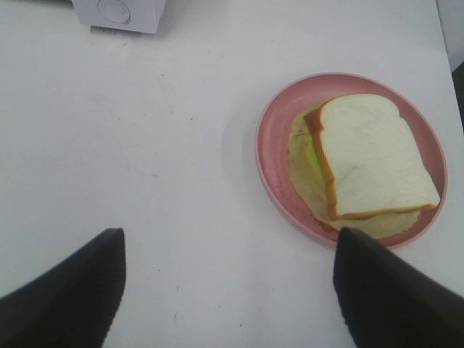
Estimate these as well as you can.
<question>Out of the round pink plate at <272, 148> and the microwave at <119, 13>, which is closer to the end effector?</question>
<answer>the round pink plate</answer>
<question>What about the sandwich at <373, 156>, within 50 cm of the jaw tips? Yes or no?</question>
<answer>yes</answer>
